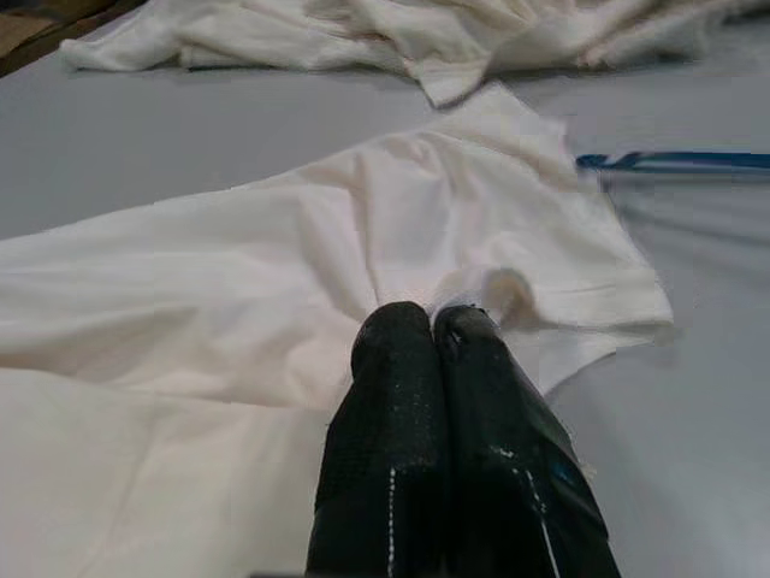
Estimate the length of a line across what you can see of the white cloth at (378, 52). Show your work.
Physical size ≈ 52.5 cm
Edges: (63, 52), (700, 52)
Size in the image = 700 - 63 = 637 px
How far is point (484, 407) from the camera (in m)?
0.06
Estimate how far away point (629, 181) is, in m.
0.25
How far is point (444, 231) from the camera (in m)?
0.23
